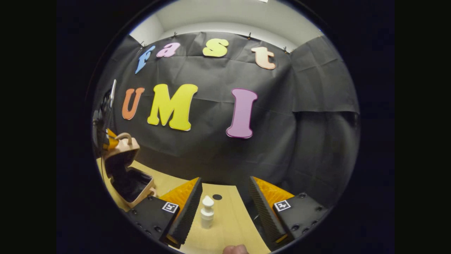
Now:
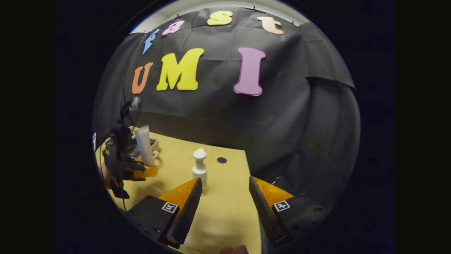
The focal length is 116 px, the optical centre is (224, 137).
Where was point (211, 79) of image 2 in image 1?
[204, 122]
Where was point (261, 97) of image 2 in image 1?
[251, 138]
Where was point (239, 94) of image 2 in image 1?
[231, 137]
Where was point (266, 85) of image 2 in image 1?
[256, 126]
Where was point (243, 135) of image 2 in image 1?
[235, 173]
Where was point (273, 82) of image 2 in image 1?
[262, 122]
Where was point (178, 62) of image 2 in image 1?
[171, 97]
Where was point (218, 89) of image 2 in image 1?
[211, 133]
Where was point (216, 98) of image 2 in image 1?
[209, 139]
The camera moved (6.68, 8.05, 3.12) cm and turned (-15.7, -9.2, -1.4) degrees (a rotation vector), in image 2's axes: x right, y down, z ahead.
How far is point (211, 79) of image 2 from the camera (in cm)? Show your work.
In image 1: (204, 122)
Lens distortion: too large to triangulate
Depth by eye ~ 58.5 cm
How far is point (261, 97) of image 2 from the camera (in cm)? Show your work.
In image 1: (251, 138)
Lens distortion: too large to triangulate
Depth by eye ~ 60.7 cm
